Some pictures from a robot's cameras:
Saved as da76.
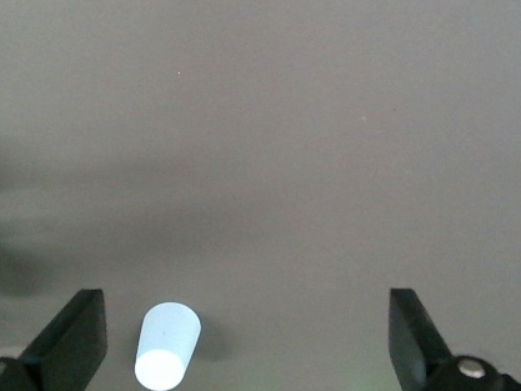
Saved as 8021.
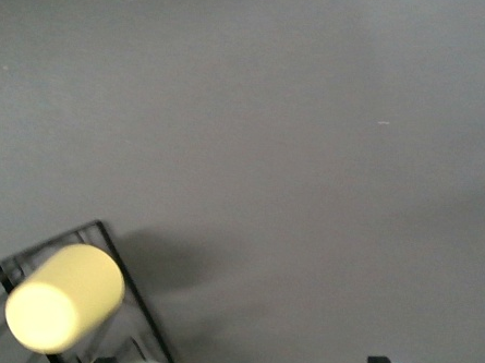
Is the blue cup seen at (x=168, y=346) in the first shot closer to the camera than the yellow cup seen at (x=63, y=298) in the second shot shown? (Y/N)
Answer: N
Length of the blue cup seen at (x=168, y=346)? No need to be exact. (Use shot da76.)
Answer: about 0.11m
